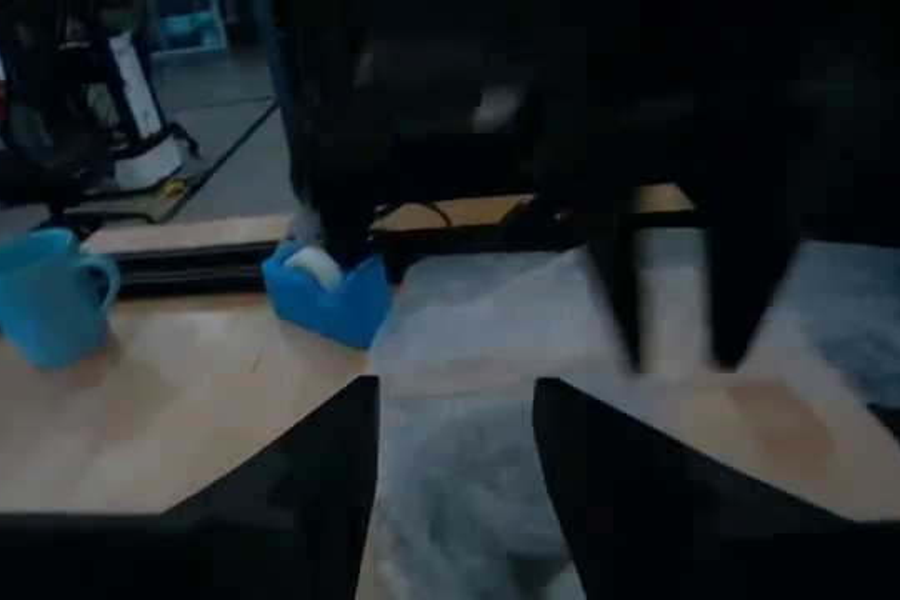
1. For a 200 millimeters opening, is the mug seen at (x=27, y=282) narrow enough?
Yes
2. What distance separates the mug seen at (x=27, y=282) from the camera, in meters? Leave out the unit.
0.425
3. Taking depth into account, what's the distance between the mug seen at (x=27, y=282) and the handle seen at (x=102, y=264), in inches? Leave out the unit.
2.2
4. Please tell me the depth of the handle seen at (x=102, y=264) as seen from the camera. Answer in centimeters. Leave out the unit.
45.6
